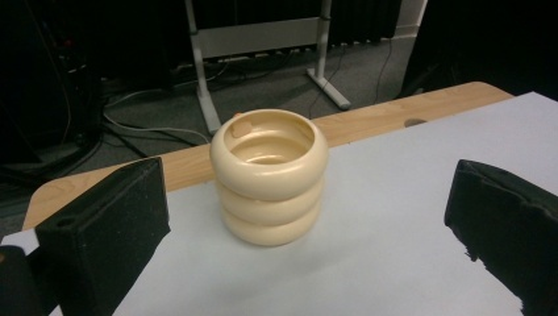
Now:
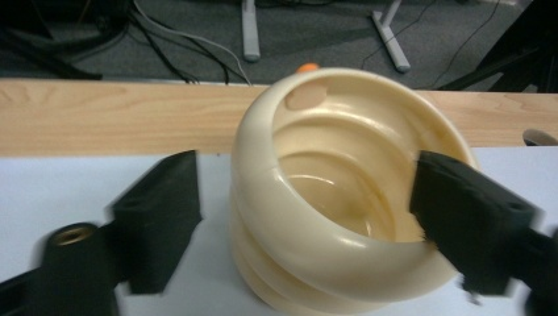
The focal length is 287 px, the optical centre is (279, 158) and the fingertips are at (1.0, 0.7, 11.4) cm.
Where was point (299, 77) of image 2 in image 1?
[232, 119]
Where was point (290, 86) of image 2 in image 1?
[228, 124]
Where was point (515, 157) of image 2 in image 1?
[395, 136]
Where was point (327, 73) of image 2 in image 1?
[247, 113]
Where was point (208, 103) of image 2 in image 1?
[190, 159]
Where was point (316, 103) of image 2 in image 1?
[248, 131]
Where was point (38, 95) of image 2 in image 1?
[80, 183]
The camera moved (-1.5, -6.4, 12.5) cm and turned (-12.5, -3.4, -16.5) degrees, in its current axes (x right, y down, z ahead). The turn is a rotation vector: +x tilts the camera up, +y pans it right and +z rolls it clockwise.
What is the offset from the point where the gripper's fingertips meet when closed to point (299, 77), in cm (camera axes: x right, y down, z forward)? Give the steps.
Match in image 1: (232, 119)
Lens distortion: small
Without the rotation = (232, 119) rotated by (12.5, 3.4, 16.5) degrees = (270, 43)
Parallax in y = 43 − 77 = -34 px
Pixels from centre = 43 − 158 = -115 px
Depth = (focal length × move down − pixels from centre × move ahead) / parallax = (287 × (-6.4) − (-115) × 12.5) / (-34) = (-1836.8 − (-1437.5)) / (-34) = -399.3 / (-34) = 11.7 cm
Right of the camera = (x − centre x) × depth / focal length = (299 − 279) × 11.7 / 287 = 0.8 cm
Down from the camera = (y − centre y) × depth / focal length = (77 − 158) × 11.7 / 287 = -3.3 cm
From the fingertips = (right, down, depth) − fingertips = (0.8, -3.3, 11.7) − (1.0, 0.7, 11.4) = (-0.2, -4.0, 0.3) cm
Would the fingertips close on that exact spot? no
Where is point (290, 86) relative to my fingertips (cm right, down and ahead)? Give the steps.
Match in image 1: (228, 124)
Lens distortion: small
Without the rotation = (228, 124) rotated by (12.5, 3.4, 16.5) degrees = (264, 48)
Parallax in y = 48 − 86 = -38 px
Pixels from centre = 48 − 158 = -110 px
Depth = (focal length × move down − pixels from centre × move ahead) / parallax = (287 × (-6.4) − (-110) × 12.5) / (-38) = (-1836.8 − (-1375)) / (-38) = -461.8 / (-38) = 12.2 cm
Right of the camera = (x − centre x) × depth / focal length = (290 − 279) × 12.2 / 287 = 0.5 cm
Down from the camera = (y − centre y) × depth / focal length = (86 − 158) × 12.2 / 287 = -3.1 cm
From the fingertips = (right, down, depth) − fingertips = (0.5, -3.1, 12.2) − (1.0, 0.7, 11.4) = (-0.5, -3.8, 0.8) cm
Would the fingertips close on that exact spot? no
